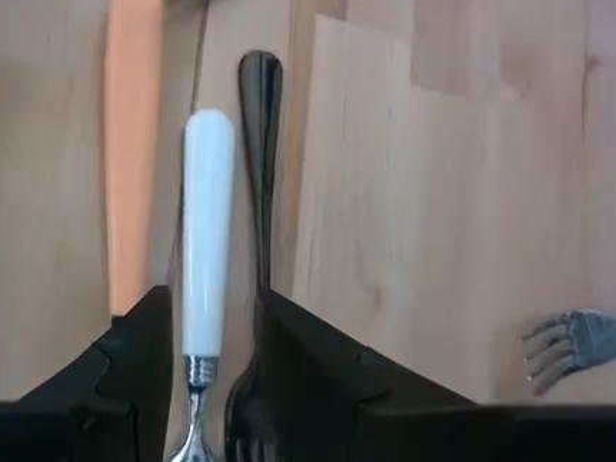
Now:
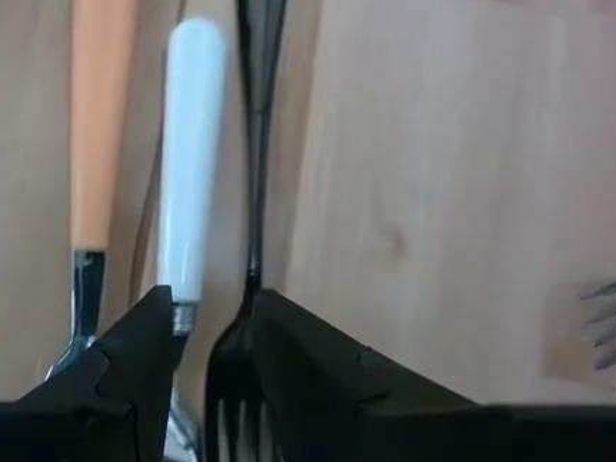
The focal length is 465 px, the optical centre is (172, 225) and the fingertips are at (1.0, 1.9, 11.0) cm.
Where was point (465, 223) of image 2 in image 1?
[430, 277]
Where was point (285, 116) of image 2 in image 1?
[283, 195]
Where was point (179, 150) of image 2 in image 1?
[196, 218]
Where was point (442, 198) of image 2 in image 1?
[412, 257]
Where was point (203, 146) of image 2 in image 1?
[219, 223]
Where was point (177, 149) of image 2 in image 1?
[195, 217]
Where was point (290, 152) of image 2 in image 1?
[288, 227]
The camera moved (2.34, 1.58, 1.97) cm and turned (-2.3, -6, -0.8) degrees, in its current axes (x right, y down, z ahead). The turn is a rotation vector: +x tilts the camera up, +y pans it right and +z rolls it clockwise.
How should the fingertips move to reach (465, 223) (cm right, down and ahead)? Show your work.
Match in image 1: (430, 277)
Lens distortion: small
Without the rotation = (430, 277) rotated by (2.3, 6, 0.8) degrees = (496, 265)
Disparity in y = 265 - 223 = 42 px
Pixels from centre = 265 - 225 = 40 px
Depth = (focal length * move down - pixels from centre * move ahead) / disparity = (465 * 1.58 - 40 * 1.97) / 42 = (734.7 - 78.8) / 42 = 655.9 / 42 = 15.6 cm
Right of the camera = (x - centre x) * depth / focal length = (465 - 172) * 15.6 / 465 = 9.8 cm
Down from the camera = (y - centre y) * depth / focal length = (223 - 225) * 15.6 / 465 = -0.1 cm
Offset = (right, down, depth) - fingertips = (9.8, -0.1, 15.6) - (1.0, 1.9, 11.0) = (8.8, -2.0, 4.6) cm
If I closed now, would that point be between the fingertips? no
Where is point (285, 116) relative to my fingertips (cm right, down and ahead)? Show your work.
Match in image 1: (283, 195)
Lens distortion: small
Without the rotation = (283, 195) rotated by (2.3, 6, 0.8) degrees = (337, 177)
Disparity in y = 177 - 116 = 61 px
Pixels from centre = 177 - 225 = -48 px
Depth = (focal length * move down - pixels from centre * move ahead) / disparity = (465 * 1.58 - (-48) * 1.97) / 61 = (734.7 - (-94.56)) / 61 = 829.26 / 61 = 13.6 cm
Right of the camera = (x - centre x) * depth / focal length = (285 - 172) * 13.6 / 465 = 3.3 cm
Down from the camera = (y - centre y) * depth / focal length = (116 - 225) * 13.6 / 465 = -3.2 cm
Offset = (right, down, depth) - fingertips = (3.3, -3.2, 13.6) - (1.0, 1.9, 11.0) = (2.3, -5.1, 2.6) cm
If I closed now, would that point be between the fingertips? no
